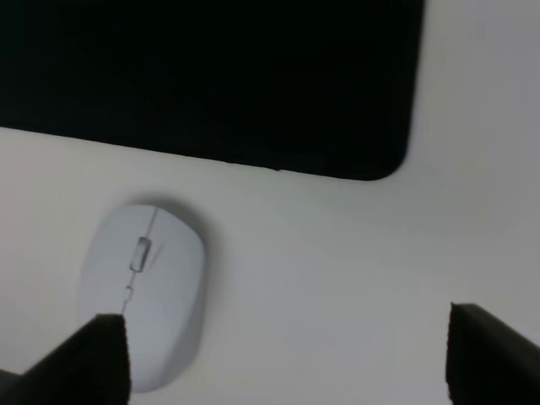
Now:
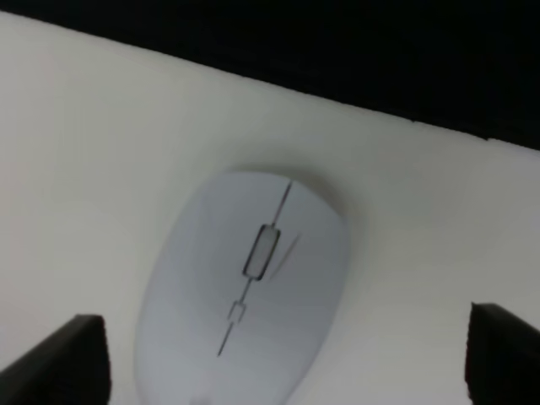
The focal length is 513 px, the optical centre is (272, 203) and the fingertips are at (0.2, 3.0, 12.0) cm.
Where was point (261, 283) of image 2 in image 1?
[142, 274]
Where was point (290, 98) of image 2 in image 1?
[158, 158]
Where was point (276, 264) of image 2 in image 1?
[150, 261]
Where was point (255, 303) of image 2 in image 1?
[139, 287]
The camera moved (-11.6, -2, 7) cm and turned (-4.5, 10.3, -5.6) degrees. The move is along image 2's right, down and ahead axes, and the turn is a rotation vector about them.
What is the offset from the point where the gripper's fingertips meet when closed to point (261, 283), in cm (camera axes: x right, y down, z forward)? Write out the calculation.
In image 1: (142, 274)
Lens distortion: small
With the camera's turn undone = (142, 274) rotated by (4.5, -10.3, 5.6) degrees = (35, 218)
Shift in x = 35 - 261 = -226 px
Pixels from centre = 35 - 272 = -237 px
Depth = (focal length * move right - pixels from centre * move ahead) / shift = (513 * (-11.6) - (-237) * 7) / (-226) = (-5950.8 - (-1659)) / (-226) = -4291.8 / (-226) = 19.0 cm
Right of the camera = (x - centre x) * depth / focal length = (261 - 272) * 19.0 / 513 = -0.4 cm
Down from the camera = (y - centre y) * depth / focal length = (283 - 203) * 19.0 / 513 = 3.0 cm
From the fingertips = (right, down, depth) - fingertips = (-0.4, 3.0, 19.0) - (0.2, 3.0, 12.0) = (-0.6, 0.0, 7.0) cm
Would the fingertips close on that exact spot? no
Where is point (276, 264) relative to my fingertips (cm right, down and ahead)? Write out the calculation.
In image 1: (150, 261)
Lens distortion: small
With the camera's turn undone = (150, 261) rotated by (4.5, -10.3, 5.6) degrees = (45, 205)
Shift in x = 45 - 276 = -231 px
Pixels from centre = 45 - 272 = -227 px
Depth = (focal length * move right - pixels from centre * move ahead) / shift = (513 * (-11.6) - (-227) * 7) / (-231) = (-5950.8 - (-1589)) / (-231) = -4361.8 / (-231) = 18.9 cm
Right of the camera = (x - centre x) * depth / focal length = (276 - 272) * 18.9 / 513 = 0.1 cm
Down from the camera = (y - centre y) * depth / focal length = (264 - 203) * 18.9 / 513 = 2.2 cm
From the fingertips = (right, down, depth) - fingertips = (0.1, 2.2, 18.9) - (0.2, 3.0, 12.0) = (-0.1, -0.8, 6.9) cm
Would the fingertips close on that exact spot? no
